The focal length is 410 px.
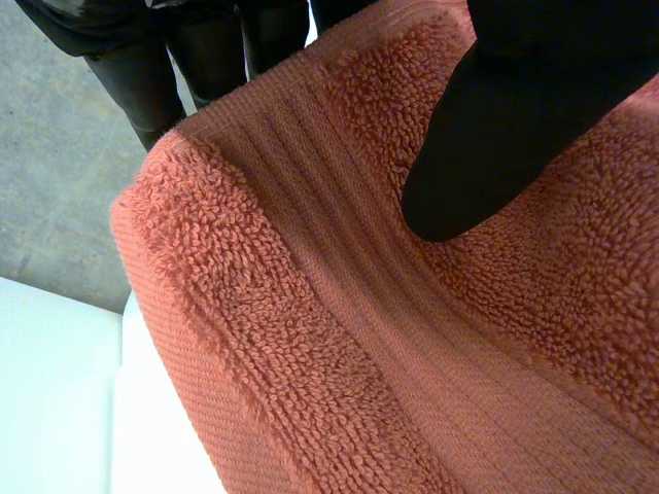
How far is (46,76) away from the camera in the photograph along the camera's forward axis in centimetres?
47.6

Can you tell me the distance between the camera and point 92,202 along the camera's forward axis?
545 mm

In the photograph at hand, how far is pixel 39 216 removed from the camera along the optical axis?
525mm

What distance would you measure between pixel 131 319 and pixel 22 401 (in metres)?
0.18

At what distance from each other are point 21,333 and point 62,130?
9.85 inches

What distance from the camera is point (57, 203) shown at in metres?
0.53

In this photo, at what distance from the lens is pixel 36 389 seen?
0.39 m

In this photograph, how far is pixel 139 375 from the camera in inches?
16.13

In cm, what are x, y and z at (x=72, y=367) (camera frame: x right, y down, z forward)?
(-28.5, 13.0, 44.2)

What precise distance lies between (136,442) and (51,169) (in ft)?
1.21

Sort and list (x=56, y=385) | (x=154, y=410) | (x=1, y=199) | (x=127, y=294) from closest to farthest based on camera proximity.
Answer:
(x=154, y=410) → (x=56, y=385) → (x=1, y=199) → (x=127, y=294)

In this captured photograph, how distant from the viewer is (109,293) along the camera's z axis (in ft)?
1.96

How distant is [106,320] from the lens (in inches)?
22.13

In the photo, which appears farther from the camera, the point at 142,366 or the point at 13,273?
the point at 13,273

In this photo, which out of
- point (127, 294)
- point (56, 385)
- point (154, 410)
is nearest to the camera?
point (154, 410)

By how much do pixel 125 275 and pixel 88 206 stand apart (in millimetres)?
114

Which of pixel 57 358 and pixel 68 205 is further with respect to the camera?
pixel 68 205

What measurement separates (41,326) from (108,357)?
0.278ft

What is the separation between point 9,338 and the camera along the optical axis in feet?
1.42

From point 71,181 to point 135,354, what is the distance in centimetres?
25.0

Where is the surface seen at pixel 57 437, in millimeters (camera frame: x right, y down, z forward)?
(-240, 165, 352)

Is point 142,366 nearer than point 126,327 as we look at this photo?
Yes

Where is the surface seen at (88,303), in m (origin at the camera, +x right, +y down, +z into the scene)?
(-0.355, 0.077, 0.588)
